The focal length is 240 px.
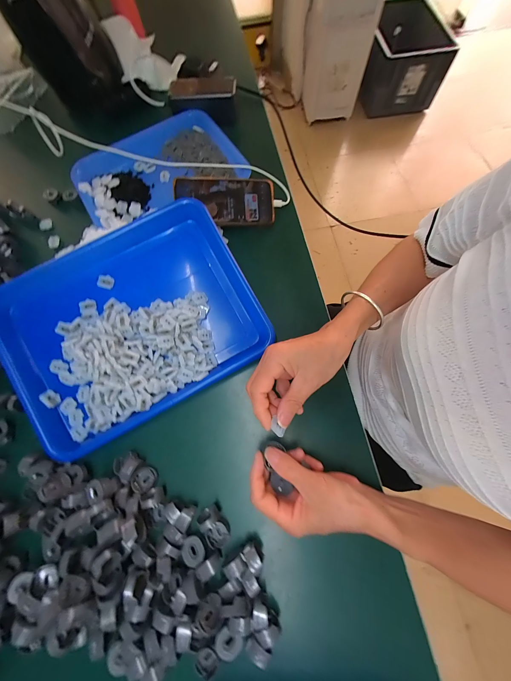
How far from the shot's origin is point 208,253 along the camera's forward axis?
0.357 m

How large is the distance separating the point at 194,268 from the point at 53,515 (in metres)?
0.366

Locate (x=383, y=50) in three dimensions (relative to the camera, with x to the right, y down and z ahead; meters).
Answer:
(0.648, -1.463, 1.205)

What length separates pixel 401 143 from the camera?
142.8cm

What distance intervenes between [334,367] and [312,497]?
0.129 metres

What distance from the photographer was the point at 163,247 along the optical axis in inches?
14.46

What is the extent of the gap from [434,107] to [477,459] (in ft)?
6.924

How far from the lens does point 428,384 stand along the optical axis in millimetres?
247

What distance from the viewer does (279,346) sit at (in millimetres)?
246

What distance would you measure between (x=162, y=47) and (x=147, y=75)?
535 mm

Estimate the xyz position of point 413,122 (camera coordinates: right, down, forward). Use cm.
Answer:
(97.3, -134.2, 146.8)

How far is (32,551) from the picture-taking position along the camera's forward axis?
29.3 centimetres

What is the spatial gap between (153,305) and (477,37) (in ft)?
7.564

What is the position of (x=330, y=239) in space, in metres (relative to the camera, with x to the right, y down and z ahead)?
(0.388, -0.522, 1.232)

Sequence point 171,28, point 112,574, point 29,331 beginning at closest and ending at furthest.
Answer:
point 112,574 → point 29,331 → point 171,28

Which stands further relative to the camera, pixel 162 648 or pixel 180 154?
pixel 180 154

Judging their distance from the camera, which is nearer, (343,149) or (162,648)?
(162,648)

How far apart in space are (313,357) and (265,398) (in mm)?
65

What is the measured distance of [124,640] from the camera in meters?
0.248

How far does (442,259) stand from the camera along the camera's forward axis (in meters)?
0.293

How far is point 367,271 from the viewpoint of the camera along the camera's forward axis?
1.201m

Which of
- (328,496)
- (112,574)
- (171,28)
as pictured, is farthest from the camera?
(171,28)
